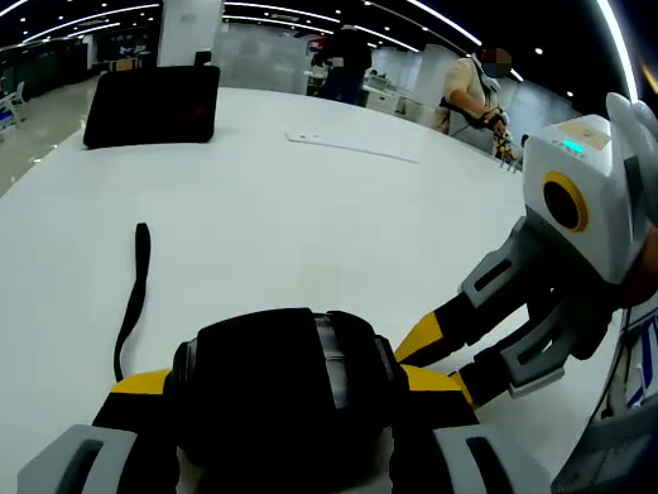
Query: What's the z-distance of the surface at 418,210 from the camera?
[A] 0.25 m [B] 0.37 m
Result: B
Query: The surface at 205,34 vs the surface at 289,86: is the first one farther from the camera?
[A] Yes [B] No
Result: A
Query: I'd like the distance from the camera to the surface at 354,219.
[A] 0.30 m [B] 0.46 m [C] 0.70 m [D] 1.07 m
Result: A
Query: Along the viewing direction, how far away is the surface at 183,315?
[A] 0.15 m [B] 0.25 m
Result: A
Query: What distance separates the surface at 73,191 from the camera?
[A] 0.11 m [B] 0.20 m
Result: B
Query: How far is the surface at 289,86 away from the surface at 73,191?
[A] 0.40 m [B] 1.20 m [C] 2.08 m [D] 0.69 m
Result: B
